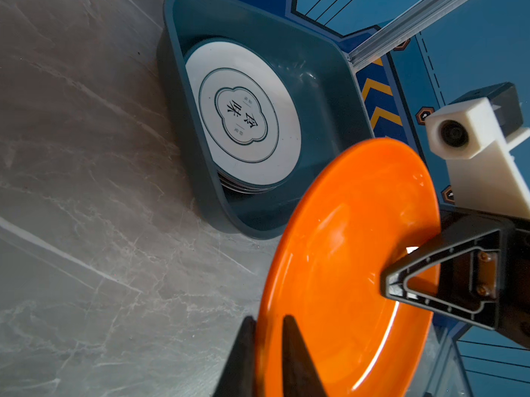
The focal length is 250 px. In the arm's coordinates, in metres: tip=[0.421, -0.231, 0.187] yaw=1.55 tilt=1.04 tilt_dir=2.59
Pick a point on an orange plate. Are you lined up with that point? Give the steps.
Orange plate: pixel (340, 277)
Going straight down, the gripper lands at: (133, 311)
Gap right in the picture ~ 0.051 m
Gap up in the picture ~ 0.020 m
Picture right, in the arm's axes = (cos(yaw), sin(yaw)) = (cos(1.55), sin(1.55)) = (0.021, 1.000)
Picture up, in the arm's axes = (-sin(yaw), cos(yaw)) = (-1.000, 0.021)
Move = gap right * picture right + gap up * picture up = 0.051 * (0.021, 1.000) + 0.020 * (-1.000, 0.021) = (-0.019, 0.051) m
Target = tip + move = (0.421, -0.231) + (-0.019, 0.051) = (0.402, -0.180) m
Length of the move = sqrt((-0.019)**2 + 0.051**2) = 0.054 m
Lined up (within 0.02 m)? 0.054 >= 0.02, so no
